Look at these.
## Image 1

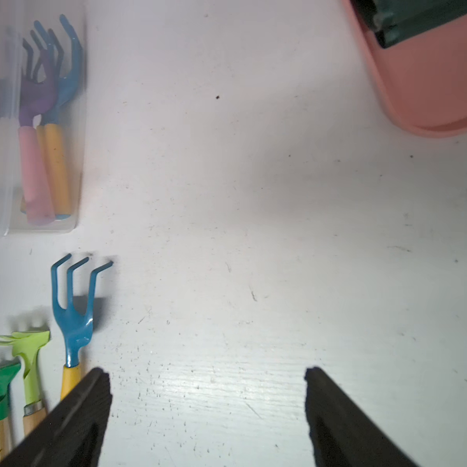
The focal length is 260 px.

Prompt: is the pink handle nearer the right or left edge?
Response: left

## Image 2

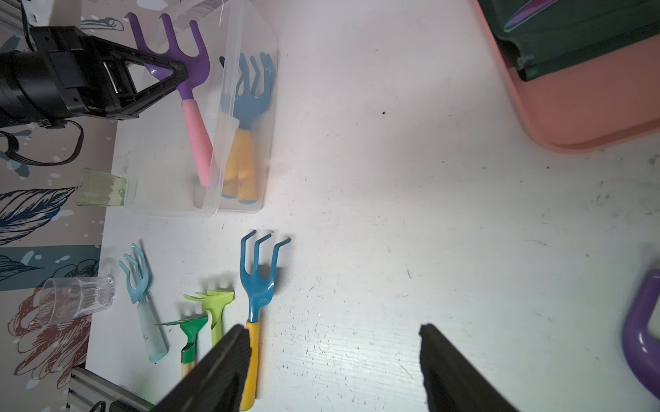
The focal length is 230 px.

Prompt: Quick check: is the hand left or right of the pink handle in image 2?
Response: right

